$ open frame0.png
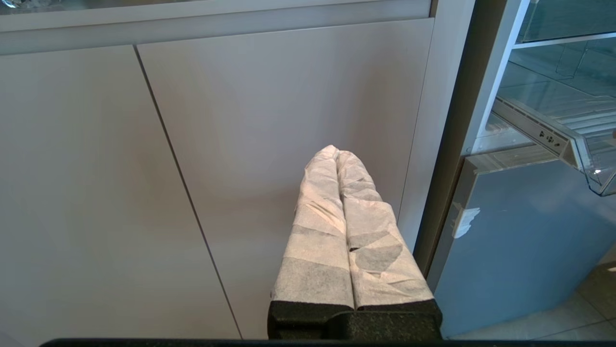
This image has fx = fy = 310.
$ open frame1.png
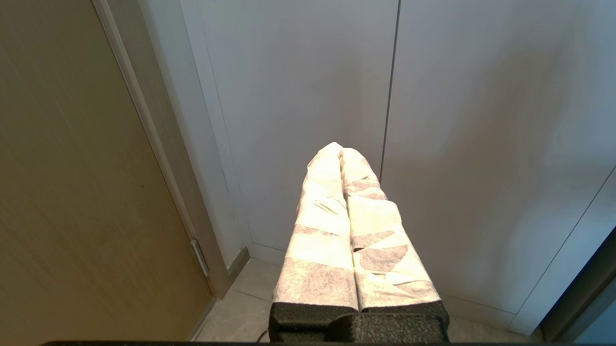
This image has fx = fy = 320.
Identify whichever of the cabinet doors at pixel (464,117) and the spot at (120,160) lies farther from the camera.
spot at (120,160)

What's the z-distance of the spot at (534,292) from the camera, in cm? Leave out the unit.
84.3

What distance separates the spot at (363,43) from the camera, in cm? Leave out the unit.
62.3

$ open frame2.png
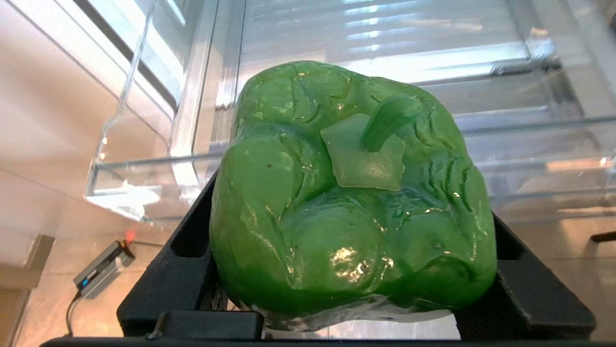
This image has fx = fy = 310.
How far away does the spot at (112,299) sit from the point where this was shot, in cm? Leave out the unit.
128.5

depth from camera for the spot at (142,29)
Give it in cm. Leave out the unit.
36.1

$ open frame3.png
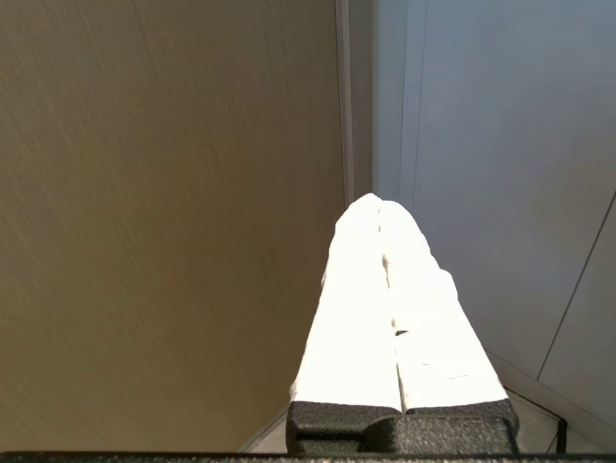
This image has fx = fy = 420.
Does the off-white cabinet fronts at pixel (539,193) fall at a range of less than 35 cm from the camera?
no

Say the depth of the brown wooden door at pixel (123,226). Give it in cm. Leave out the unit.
66.2

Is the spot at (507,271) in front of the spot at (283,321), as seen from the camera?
yes

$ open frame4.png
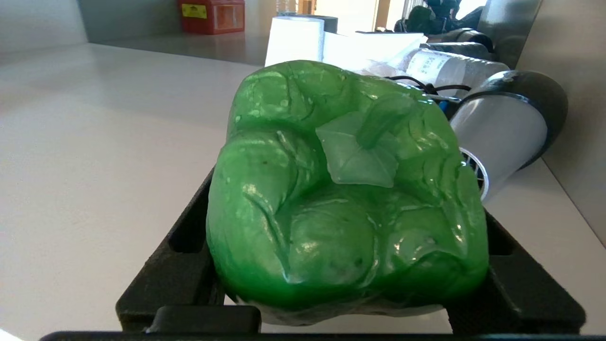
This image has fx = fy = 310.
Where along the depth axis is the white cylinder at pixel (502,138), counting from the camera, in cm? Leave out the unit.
23.3

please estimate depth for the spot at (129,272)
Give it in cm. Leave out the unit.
19.1

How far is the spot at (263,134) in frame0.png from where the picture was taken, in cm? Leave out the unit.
54.1

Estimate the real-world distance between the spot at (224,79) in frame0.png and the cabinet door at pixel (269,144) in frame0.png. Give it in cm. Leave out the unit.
13.6

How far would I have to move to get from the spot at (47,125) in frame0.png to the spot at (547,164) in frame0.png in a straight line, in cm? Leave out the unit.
84.9

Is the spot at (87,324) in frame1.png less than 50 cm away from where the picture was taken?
no

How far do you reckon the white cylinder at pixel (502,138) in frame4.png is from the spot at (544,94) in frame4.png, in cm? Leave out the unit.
7.6

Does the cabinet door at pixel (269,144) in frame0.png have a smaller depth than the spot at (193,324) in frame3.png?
yes

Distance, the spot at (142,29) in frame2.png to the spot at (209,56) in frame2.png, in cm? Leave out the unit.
8.6

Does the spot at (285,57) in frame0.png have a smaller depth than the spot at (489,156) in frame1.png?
yes

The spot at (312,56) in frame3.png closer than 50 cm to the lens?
no

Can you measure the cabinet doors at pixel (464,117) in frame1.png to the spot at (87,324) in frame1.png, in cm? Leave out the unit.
90.5

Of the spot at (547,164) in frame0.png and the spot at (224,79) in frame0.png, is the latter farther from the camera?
no

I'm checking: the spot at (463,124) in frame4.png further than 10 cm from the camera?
yes

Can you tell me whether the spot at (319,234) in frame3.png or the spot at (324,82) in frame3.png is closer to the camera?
spot at (324,82) in frame3.png

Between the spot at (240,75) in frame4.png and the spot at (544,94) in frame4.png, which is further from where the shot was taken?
spot at (240,75) in frame4.png

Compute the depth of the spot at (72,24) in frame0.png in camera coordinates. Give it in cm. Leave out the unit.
39.0

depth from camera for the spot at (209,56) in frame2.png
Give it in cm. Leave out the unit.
35.8

